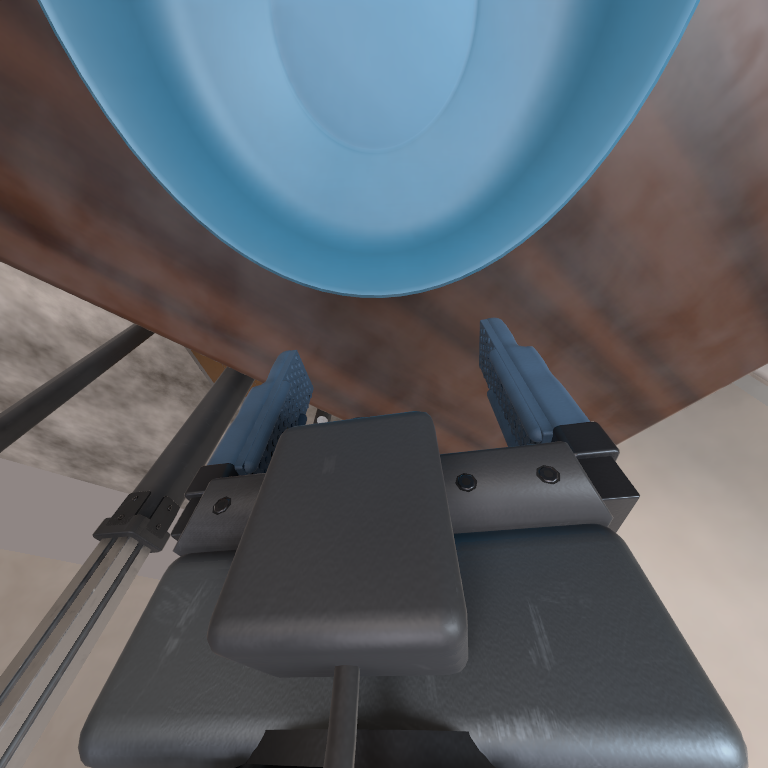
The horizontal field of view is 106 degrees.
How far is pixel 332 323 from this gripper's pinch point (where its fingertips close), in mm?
69

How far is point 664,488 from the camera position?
0.535m

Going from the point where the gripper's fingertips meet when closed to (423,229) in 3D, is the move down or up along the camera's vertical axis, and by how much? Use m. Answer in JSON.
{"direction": "up", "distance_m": 0.064}

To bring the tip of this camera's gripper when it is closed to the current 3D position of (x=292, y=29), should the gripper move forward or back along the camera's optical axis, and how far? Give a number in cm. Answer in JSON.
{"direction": "back", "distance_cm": 4.0}

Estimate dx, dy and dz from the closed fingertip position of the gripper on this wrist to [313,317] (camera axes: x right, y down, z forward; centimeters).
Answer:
(-5.2, -3.2, 4.6)

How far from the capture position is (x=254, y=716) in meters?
0.043

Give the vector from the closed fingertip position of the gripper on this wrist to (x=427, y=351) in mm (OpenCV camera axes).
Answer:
(30, -10, 63)

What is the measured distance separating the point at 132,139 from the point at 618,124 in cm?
16.8

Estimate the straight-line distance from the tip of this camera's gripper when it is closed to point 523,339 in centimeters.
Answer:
11.6

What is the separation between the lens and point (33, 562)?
2794mm

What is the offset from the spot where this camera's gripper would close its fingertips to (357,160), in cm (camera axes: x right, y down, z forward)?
(-1.6, -9.5, -1.6)

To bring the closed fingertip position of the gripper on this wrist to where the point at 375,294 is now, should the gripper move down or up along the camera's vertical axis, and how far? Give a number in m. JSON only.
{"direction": "up", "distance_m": 0.027}

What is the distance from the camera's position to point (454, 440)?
284mm

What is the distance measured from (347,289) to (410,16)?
107mm

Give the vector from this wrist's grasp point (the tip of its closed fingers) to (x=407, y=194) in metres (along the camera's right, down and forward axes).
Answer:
(0.009, -0.081, -0.012)

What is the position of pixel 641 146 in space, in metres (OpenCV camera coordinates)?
(0.128, -0.118, 0.145)

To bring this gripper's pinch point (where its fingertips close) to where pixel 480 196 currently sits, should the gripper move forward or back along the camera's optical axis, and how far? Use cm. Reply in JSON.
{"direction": "back", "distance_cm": 1.9}

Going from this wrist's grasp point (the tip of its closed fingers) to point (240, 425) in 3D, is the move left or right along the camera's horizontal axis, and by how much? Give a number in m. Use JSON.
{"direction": "left", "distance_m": 0.058}

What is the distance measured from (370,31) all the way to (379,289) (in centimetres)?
10.0

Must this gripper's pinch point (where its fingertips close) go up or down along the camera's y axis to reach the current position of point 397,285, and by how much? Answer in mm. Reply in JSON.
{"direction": "up", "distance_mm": 31}
